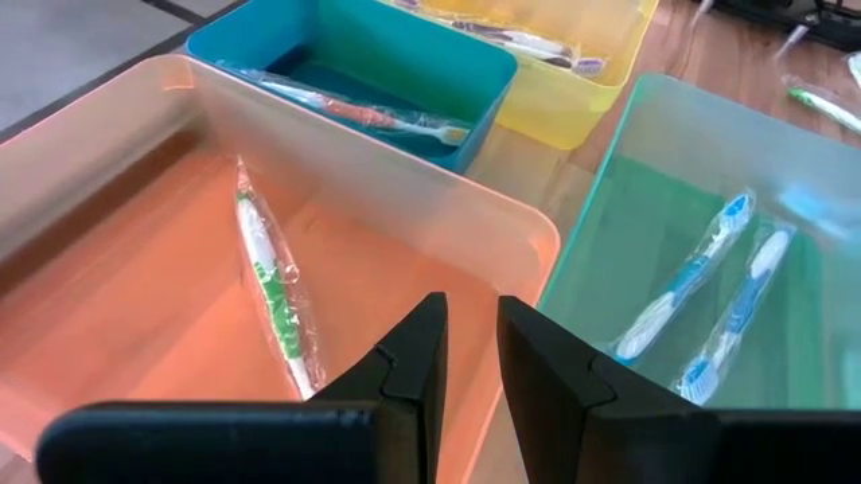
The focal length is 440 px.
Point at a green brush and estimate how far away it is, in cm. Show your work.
Location: (276, 299)
Edge pixels: (258, 283), (299, 270)
Size in pixels = √((299 - 258)² + (283 - 270)²) = 43 px
Actual size ≈ 2.4 cm
Depth = focal length × actual size / size in pixels = 440 × 2.4 / 43 = 24.6 cm
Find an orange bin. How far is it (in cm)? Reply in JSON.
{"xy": [136, 202], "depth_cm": 27.4}
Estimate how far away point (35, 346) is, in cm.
21.9
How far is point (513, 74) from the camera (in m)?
0.30
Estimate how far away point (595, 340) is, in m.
0.26
